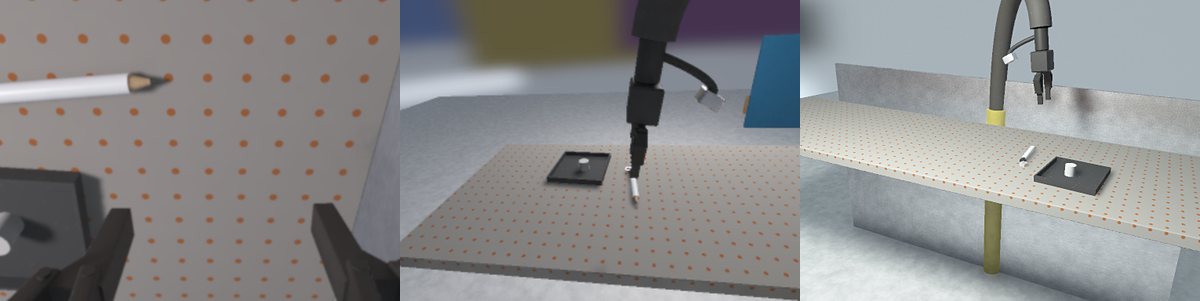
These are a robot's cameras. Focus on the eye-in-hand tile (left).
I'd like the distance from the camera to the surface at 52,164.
33.2cm.

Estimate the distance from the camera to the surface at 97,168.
33.3cm.

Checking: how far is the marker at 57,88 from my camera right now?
27.1cm.

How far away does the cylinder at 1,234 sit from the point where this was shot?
34.7cm.

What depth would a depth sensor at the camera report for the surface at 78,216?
34.6cm.

